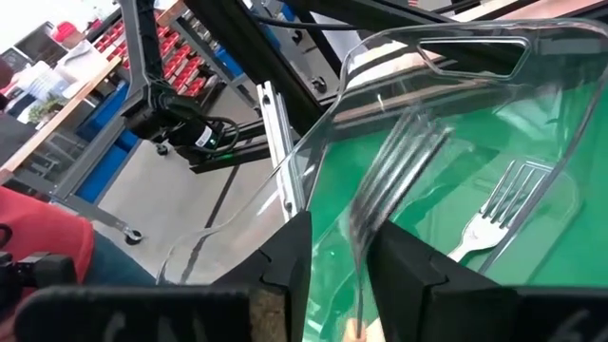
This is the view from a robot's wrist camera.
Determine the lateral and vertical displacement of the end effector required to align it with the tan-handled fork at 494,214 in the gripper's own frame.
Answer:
You'd move 121 millimeters to the right and 46 millimeters down.
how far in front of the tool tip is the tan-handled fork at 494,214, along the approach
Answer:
Around 92 millimeters forward.
